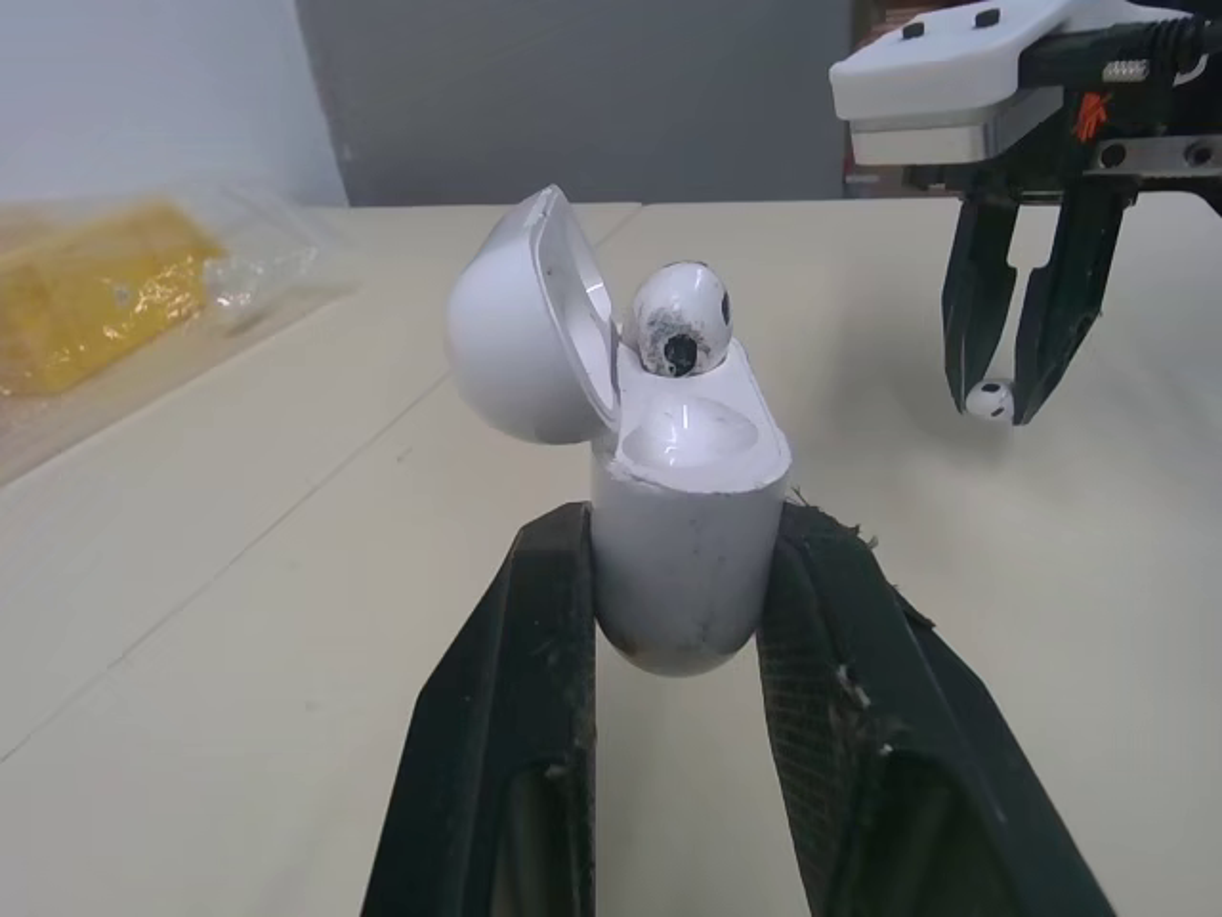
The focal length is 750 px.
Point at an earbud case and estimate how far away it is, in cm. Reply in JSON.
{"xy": [690, 453], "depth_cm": 7.4}
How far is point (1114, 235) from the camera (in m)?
0.197
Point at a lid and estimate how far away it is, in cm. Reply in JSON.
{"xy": [531, 339], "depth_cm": 7.1}
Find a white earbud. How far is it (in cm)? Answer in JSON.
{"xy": [990, 402], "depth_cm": 23.6}
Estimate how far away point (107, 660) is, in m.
0.238
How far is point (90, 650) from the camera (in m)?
0.242
